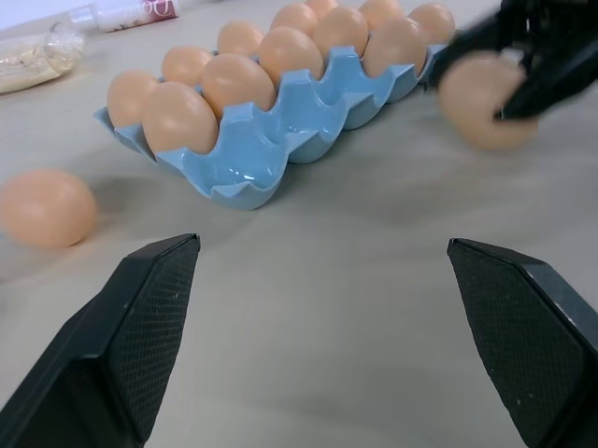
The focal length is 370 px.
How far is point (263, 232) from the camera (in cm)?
17.6
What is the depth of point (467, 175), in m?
0.188
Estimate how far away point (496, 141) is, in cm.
18.6
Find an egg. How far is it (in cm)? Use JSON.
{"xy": [132, 88], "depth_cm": 21.7}
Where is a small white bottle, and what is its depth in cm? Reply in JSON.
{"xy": [108, 16], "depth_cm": 49.4}
